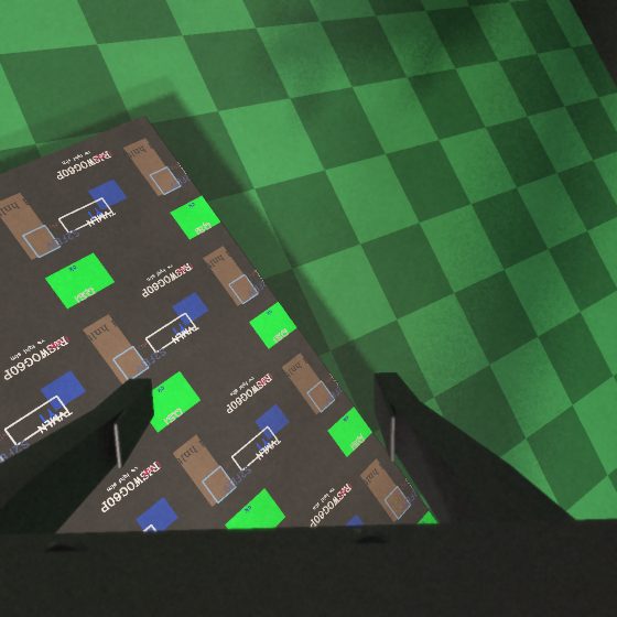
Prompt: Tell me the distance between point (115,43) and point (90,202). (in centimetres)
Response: 11.1 cm

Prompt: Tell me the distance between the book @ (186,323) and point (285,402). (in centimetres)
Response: 5.9 cm

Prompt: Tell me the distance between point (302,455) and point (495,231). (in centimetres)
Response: 22.1 cm

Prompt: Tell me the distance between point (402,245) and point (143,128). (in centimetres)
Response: 16.7 cm

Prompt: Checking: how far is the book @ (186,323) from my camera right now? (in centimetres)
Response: 26.2 cm

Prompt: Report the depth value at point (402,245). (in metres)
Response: 0.359 m

